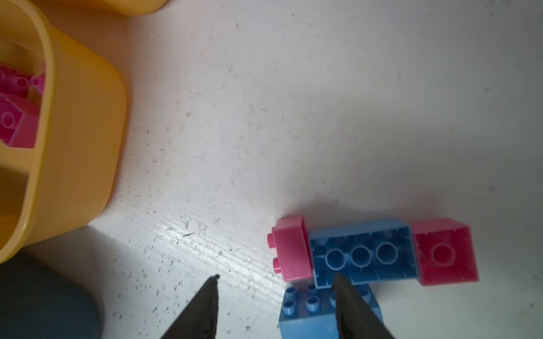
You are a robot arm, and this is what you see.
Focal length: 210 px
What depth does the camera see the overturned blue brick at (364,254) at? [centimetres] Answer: 13.7
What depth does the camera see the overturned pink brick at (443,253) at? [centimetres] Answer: 12.5
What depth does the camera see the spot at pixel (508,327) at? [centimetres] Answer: 13.6
